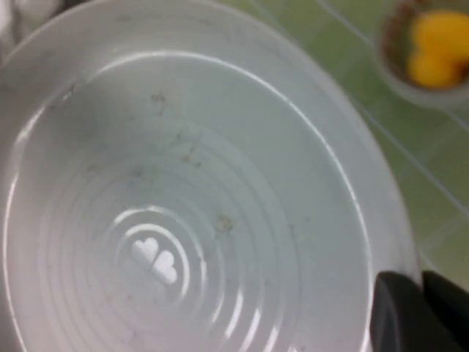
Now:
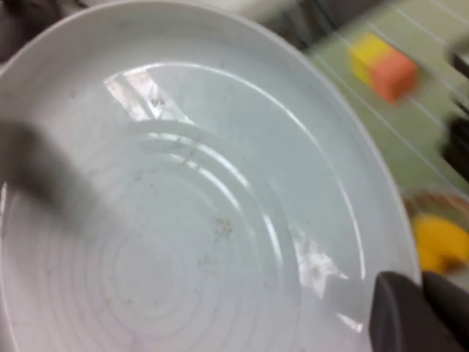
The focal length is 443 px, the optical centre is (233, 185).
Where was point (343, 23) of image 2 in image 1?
out of view
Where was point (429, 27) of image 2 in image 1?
out of view
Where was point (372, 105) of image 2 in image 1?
out of view
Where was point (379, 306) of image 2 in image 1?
on the gripper
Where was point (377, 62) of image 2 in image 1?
out of view
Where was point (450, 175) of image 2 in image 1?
out of view
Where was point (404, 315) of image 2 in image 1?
on the gripper
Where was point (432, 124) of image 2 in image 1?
out of view
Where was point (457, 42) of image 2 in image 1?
out of view
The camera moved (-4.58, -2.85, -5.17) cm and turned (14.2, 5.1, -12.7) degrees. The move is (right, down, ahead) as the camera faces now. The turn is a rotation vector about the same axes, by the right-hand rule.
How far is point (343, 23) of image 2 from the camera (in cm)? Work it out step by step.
Same point in image 1: out of view, so can't triangulate
Estimated depth ≈ 61.0 cm
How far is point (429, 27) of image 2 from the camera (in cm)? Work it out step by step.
Same point in image 1: out of view, so can't triangulate
Estimated depth ≈ 54.8 cm
